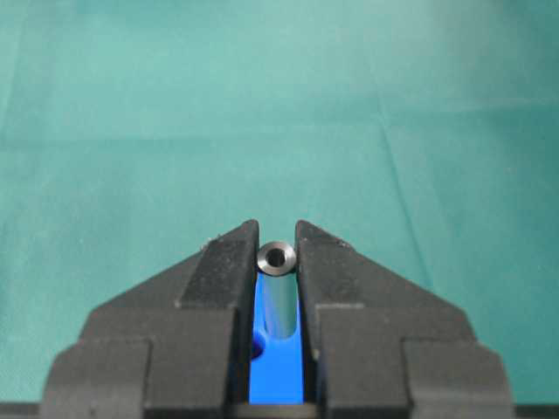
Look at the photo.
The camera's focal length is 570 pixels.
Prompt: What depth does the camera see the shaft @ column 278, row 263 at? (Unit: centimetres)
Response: 14.1cm

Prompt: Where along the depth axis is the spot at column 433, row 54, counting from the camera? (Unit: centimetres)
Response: 40.8cm

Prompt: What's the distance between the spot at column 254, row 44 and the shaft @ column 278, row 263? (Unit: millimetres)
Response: 301mm

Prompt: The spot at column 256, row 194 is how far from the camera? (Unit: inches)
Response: 13.1in

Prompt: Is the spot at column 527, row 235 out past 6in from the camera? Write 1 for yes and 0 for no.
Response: 1

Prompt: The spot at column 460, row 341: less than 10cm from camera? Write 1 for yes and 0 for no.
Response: 1

